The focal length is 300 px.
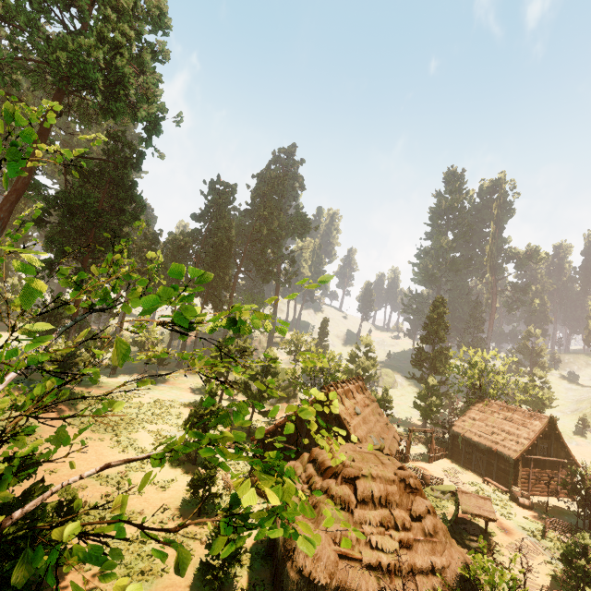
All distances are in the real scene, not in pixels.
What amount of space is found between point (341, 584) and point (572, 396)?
284ft

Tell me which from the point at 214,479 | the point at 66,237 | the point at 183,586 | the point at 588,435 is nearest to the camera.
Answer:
the point at 183,586

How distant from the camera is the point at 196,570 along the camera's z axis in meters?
13.4

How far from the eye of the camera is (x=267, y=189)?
6078 centimetres

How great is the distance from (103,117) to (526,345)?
89.4 meters

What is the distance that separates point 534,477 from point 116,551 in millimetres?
39475

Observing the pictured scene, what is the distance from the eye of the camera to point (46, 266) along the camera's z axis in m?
28.5

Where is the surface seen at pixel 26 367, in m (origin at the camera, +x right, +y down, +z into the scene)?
(-3.74, 1.00, 4.11)

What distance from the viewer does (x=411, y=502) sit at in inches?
456

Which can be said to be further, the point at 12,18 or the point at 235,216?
the point at 235,216

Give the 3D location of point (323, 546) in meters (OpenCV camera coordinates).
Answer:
(0.94, 8.37, 9.86)

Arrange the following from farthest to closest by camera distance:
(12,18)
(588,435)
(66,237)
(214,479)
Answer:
(588,435), (66,237), (12,18), (214,479)

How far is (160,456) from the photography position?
17.9 ft

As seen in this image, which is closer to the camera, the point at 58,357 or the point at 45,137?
the point at 58,357

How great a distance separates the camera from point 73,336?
1150 inches

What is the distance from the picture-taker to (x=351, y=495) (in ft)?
36.4

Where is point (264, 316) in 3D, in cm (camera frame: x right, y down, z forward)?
(-41, 28, 395)

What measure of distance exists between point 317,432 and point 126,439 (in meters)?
16.2

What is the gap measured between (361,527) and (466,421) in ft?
106

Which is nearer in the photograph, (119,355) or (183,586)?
(119,355)

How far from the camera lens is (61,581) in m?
11.7

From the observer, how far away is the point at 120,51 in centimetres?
2745

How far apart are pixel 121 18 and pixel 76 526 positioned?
4395 centimetres
